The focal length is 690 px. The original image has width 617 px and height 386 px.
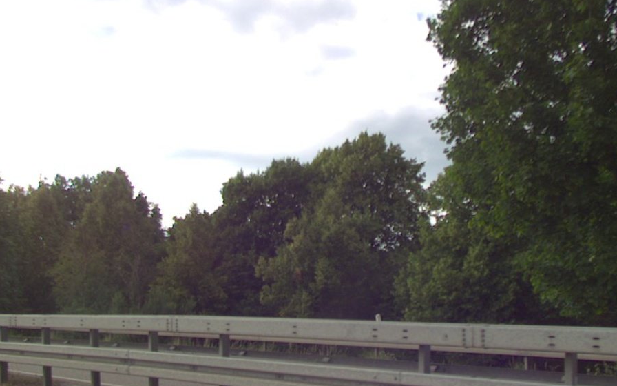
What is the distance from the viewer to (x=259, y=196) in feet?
150

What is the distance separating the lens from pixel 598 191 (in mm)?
15020

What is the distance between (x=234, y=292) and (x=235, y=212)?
523 centimetres

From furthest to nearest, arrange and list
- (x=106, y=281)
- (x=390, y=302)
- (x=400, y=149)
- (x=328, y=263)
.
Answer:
1. (x=400, y=149)
2. (x=390, y=302)
3. (x=328, y=263)
4. (x=106, y=281)

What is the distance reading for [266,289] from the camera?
35870 millimetres

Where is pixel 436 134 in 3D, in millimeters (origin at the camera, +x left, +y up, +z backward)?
(-3190, 1397, -17709)

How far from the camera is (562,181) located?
15.0m

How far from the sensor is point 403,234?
4044 centimetres

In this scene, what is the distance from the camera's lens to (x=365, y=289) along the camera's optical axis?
39.9 m

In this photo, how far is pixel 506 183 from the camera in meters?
15.7

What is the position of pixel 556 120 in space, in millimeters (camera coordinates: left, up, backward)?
(-5309, 1471, -15309)

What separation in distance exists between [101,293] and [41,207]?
26.8 meters

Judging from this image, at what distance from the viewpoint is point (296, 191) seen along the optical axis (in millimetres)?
46165

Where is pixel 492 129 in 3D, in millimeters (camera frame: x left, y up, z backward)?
(-4709, 1523, -18162)

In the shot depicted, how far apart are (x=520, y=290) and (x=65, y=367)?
22.0 meters

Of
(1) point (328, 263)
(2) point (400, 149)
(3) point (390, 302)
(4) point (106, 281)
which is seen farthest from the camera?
(2) point (400, 149)

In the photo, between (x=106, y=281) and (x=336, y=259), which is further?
(x=336, y=259)

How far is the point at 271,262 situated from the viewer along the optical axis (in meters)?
43.8

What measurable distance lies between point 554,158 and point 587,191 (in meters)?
0.98

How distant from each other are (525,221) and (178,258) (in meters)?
26.4

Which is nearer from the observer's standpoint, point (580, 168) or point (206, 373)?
point (206, 373)

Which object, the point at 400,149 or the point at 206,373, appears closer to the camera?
the point at 206,373

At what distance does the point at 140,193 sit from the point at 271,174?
20.3 m
